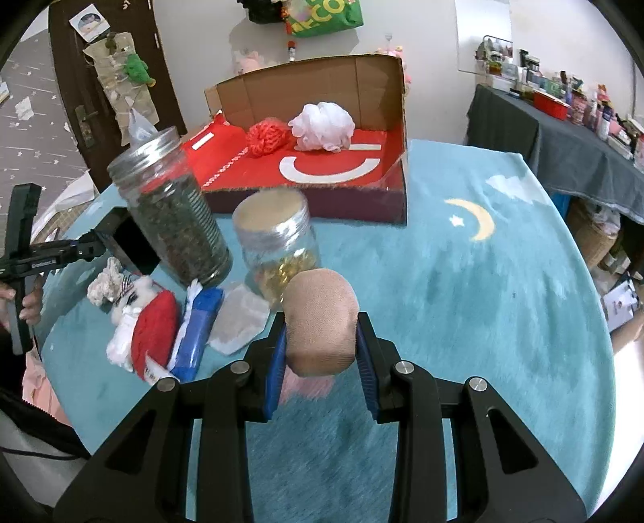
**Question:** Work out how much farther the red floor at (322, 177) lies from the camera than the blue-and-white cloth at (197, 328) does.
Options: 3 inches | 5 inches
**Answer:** 5 inches

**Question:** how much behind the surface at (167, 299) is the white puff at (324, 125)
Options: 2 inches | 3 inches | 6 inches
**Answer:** 6 inches

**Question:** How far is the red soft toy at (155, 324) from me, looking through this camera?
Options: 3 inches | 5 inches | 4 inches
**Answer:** 5 inches

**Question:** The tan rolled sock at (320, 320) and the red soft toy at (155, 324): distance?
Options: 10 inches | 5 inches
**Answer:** 5 inches

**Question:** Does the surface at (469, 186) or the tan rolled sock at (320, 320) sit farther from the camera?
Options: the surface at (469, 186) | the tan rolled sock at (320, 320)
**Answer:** the surface at (469, 186)

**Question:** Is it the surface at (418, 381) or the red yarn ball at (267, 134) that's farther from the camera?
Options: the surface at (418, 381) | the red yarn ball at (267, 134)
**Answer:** the red yarn ball at (267, 134)

